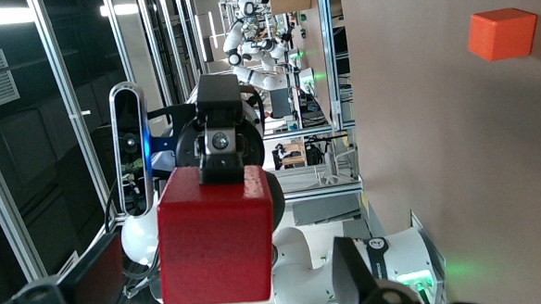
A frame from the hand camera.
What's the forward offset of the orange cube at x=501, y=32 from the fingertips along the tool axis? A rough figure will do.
Around 27 cm.
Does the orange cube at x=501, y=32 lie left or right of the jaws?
Right.
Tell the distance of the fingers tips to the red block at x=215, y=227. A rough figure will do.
Around 2 cm.
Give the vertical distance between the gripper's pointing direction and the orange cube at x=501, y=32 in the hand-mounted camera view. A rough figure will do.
Up: 12 cm.
